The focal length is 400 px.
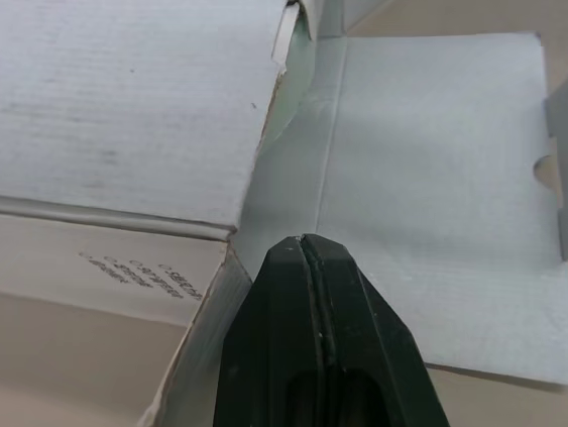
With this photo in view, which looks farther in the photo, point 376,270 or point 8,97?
point 376,270

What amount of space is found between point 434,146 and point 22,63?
145 millimetres

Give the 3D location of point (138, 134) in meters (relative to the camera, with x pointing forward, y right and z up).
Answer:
(0.077, -0.028, 0.015)

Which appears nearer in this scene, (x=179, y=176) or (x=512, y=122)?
(x=179, y=176)

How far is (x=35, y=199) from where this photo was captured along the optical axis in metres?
0.068

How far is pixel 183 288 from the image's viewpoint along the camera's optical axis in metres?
0.081

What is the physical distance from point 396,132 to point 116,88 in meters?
0.124

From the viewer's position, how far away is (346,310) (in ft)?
0.215

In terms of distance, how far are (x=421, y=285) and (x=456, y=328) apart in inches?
0.70

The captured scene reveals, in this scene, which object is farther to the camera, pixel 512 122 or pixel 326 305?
pixel 512 122

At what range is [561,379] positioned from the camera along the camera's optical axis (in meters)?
0.118

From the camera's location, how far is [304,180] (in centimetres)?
16.7

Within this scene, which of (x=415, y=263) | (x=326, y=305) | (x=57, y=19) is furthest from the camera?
(x=415, y=263)

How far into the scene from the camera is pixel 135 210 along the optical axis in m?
0.070

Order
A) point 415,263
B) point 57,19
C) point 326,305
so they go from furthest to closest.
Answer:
point 415,263 → point 57,19 → point 326,305

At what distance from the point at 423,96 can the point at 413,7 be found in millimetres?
67

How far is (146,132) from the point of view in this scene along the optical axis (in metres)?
0.077

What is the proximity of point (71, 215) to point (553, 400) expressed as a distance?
5.40 inches

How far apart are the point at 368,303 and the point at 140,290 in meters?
0.053

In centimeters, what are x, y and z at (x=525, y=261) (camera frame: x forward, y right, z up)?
(13.7, 8.4, -1.7)

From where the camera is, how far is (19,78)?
0.287 ft

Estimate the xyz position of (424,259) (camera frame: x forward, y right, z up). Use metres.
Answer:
(0.142, 0.050, -0.017)

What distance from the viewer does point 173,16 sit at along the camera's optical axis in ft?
0.304
